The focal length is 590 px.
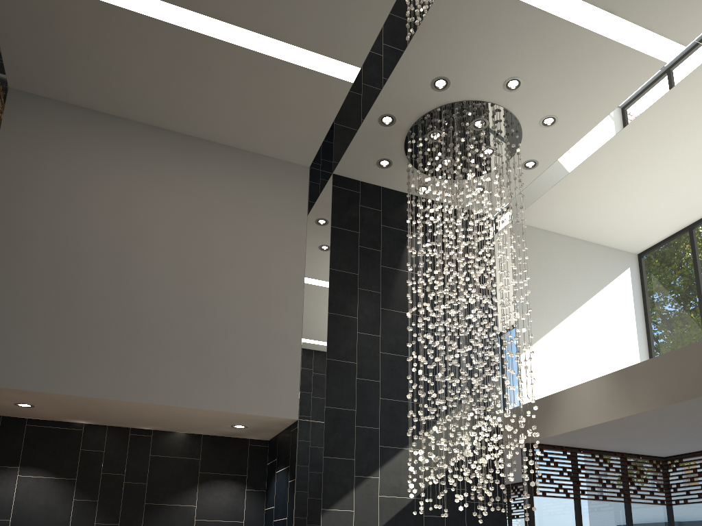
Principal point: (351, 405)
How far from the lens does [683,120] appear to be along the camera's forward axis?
247 inches

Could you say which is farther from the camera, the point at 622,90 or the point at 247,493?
the point at 247,493

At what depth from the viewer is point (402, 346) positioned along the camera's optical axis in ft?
23.1

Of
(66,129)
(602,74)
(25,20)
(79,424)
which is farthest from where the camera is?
(79,424)

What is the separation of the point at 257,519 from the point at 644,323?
20.4ft

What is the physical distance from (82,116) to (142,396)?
3.10 m

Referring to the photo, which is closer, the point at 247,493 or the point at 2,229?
the point at 2,229

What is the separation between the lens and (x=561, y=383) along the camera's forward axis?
308 inches

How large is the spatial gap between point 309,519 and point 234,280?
8.87 ft

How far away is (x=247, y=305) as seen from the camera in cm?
644

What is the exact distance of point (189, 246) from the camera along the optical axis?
635cm

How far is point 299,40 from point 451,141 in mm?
1785

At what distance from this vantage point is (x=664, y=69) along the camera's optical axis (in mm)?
5629

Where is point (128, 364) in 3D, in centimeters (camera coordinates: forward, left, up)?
(583, 219, 40)

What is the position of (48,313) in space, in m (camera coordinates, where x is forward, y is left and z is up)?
(5.66, 2.90, 0.88)

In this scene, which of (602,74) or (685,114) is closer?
(602,74)

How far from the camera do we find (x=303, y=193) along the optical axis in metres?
7.03

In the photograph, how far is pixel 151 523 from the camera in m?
6.78

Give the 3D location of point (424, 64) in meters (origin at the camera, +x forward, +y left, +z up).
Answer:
(5.63, -0.70, 3.25)

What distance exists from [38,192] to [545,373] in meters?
6.22

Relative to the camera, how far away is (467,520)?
6841 millimetres

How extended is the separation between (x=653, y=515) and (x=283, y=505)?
501 centimetres

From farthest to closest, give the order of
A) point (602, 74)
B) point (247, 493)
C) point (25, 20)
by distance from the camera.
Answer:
point (247, 493) > point (602, 74) > point (25, 20)
